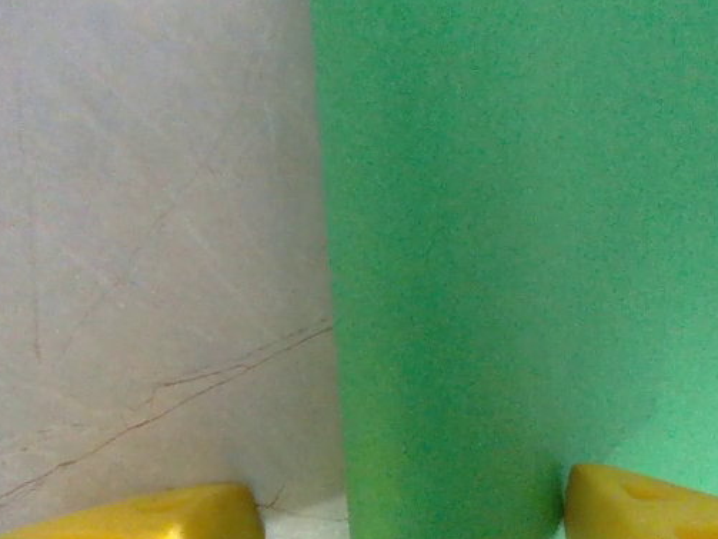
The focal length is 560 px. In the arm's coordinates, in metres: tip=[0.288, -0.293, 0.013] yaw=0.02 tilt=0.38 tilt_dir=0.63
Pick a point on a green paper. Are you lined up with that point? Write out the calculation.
Green paper: pixel (551, 113)
Going straight down, the gripper lands at: (397, 495)
Error right in the image ≈ 0.018 m
Error up in the image ≈ 0.061 m
Image right, in the arm's axes = (cos(yaw), sin(yaw)) = (cos(0.02), sin(0.02)) = (1.000, 0.020)
Image up, in the arm's axes = (-sin(yaw), cos(yaw)) = (-0.020, 1.000)
Move = error right · image right + error up · image up = 0.018 · (1.000, 0.020) + 0.061 · (-0.020, 1.000) = (0.017, 0.061) m
Goal = tip + move = (0.288, -0.293) + (0.017, 0.061) = (0.305, -0.232) m
Distance to move = √(0.017² + 0.061²) = 0.063 m
Lined up (within 0.02 m)? 0.063 ≥ 0.02, so no
